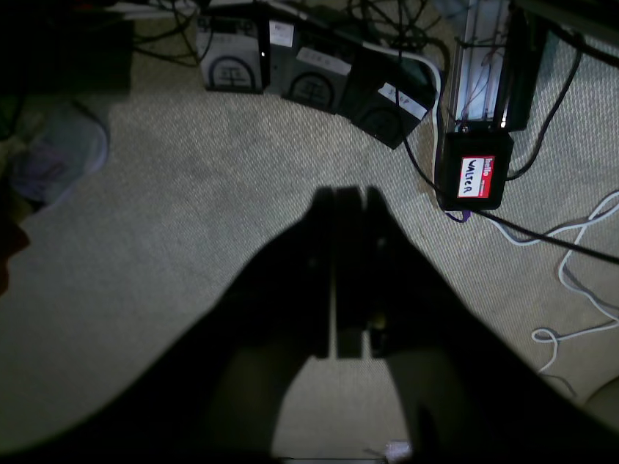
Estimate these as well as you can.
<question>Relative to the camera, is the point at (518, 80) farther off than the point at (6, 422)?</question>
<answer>no</answer>
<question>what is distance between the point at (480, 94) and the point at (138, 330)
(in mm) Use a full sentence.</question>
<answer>The estimated distance from the point at (138, 330) to the point at (480, 94) is 840 mm.</answer>
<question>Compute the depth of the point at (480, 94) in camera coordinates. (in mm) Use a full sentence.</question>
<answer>Measured from the camera, the point at (480, 94) is 448 mm away.</answer>
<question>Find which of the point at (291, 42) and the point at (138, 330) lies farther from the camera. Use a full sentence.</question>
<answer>Checking the point at (291, 42) against the point at (138, 330), the farther from the camera turns out to be the point at (138, 330).</answer>
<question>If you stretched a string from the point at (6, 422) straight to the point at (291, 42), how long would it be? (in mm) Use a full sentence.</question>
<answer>The segment joining the point at (6, 422) and the point at (291, 42) has a length of 1377 mm.</answer>
